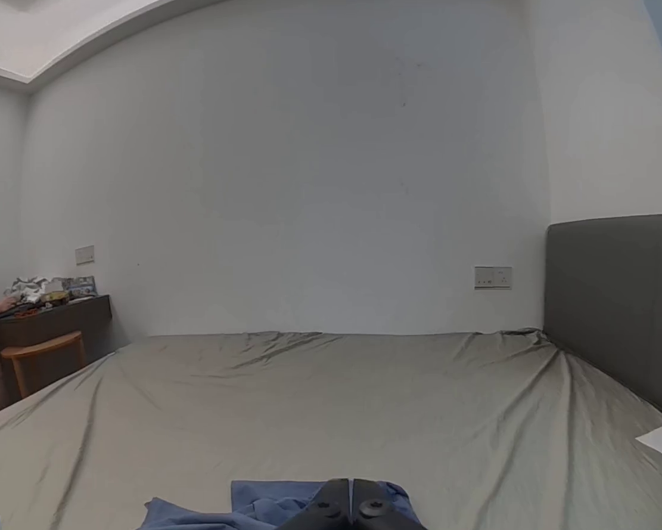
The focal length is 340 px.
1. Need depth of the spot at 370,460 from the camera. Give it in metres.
0.54
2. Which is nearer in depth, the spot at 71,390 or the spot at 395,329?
spot at 71,390
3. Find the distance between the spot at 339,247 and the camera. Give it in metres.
1.48
